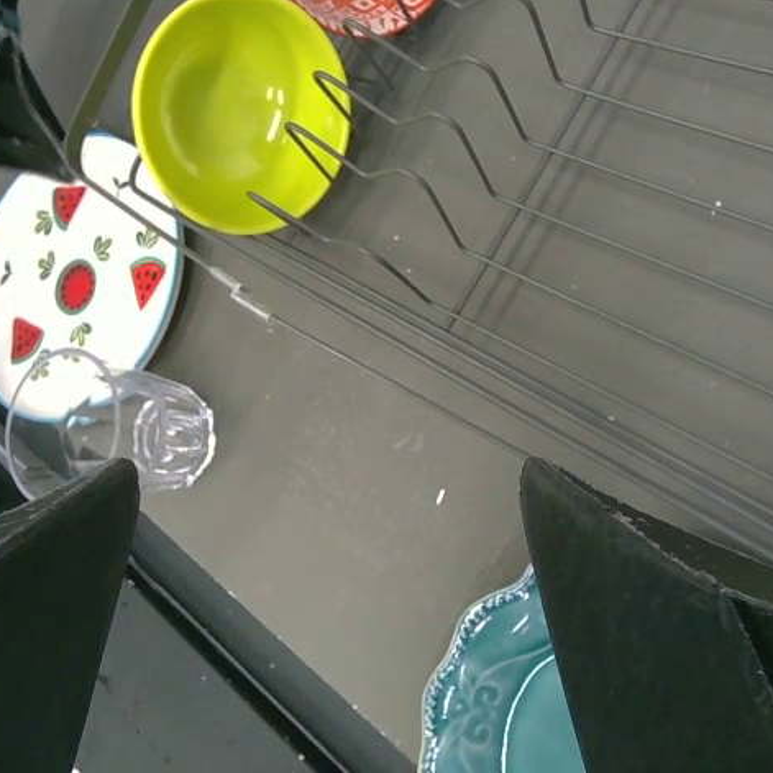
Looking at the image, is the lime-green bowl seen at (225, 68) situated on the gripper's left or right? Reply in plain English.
Horizontally, the lime-green bowl seen at (225, 68) is offset from the gripper to the left.
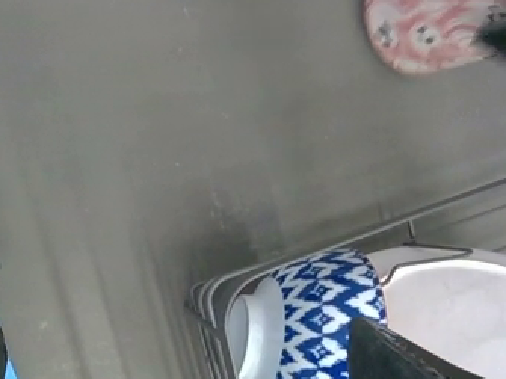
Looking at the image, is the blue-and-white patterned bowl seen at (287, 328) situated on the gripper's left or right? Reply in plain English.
Horizontally, the blue-and-white patterned bowl seen at (287, 328) is offset from the gripper to the right.
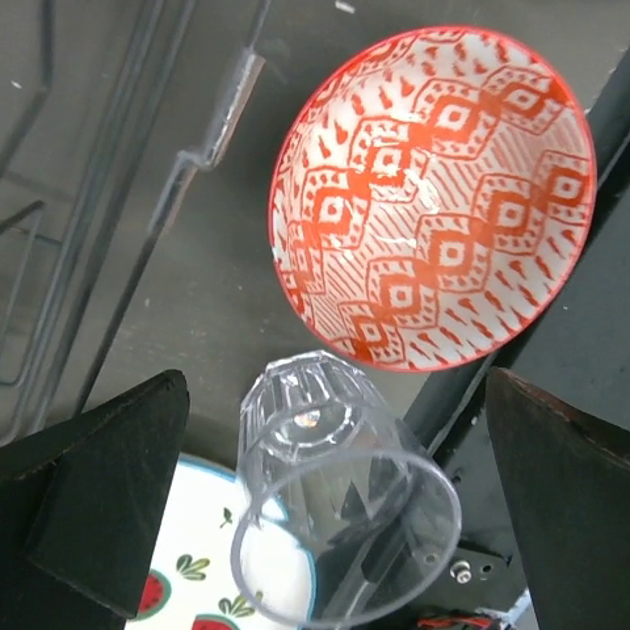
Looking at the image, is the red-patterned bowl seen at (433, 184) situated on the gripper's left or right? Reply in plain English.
Horizontally, the red-patterned bowl seen at (433, 184) is offset from the gripper to the right.
